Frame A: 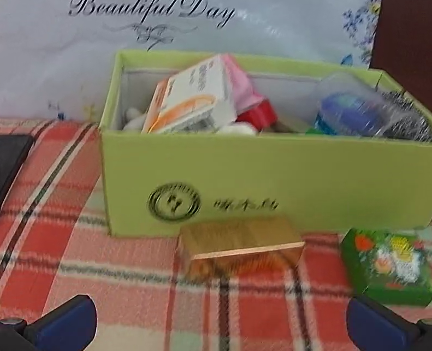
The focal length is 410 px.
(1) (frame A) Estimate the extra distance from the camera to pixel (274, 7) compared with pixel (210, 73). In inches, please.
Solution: 2.7 inches
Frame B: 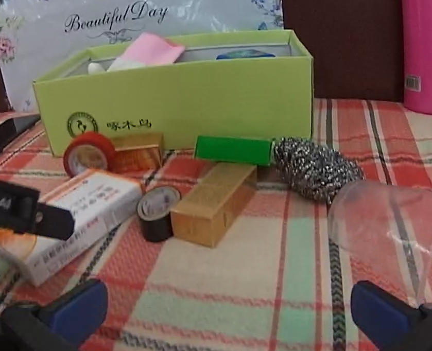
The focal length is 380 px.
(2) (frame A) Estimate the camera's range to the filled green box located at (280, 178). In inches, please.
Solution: 10.8 inches
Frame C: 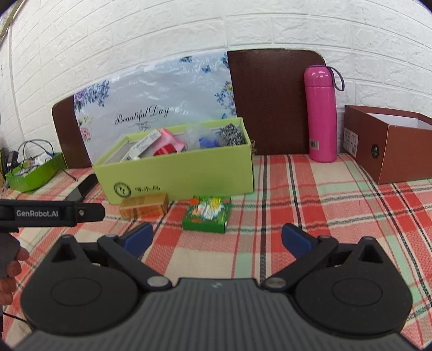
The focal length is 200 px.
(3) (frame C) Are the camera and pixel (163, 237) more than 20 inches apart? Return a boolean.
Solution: false
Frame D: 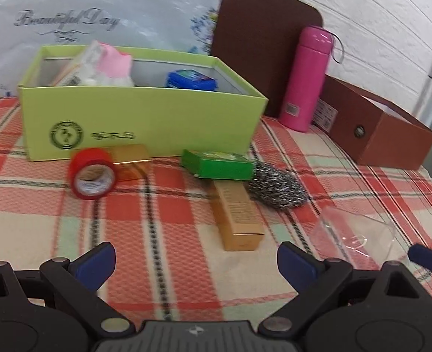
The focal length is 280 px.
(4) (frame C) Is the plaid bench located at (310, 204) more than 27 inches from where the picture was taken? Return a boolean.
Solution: false
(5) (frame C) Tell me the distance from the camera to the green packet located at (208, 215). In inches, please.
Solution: 10.8 inches
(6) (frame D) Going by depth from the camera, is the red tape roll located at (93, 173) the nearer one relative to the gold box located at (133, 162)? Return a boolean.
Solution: true
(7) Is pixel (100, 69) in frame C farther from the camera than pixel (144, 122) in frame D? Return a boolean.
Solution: true
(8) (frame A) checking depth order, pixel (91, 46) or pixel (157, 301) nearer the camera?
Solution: pixel (157, 301)
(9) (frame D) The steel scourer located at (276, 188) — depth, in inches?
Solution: 11.4 inches
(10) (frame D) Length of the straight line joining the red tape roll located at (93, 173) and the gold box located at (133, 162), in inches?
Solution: 1.8 inches
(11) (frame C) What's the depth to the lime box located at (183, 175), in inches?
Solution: 12.3 inches
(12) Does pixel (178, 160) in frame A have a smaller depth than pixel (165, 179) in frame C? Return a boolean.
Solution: true
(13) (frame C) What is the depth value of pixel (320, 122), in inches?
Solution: 13.8 inches
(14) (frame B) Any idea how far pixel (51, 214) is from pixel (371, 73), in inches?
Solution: 17.2 inches
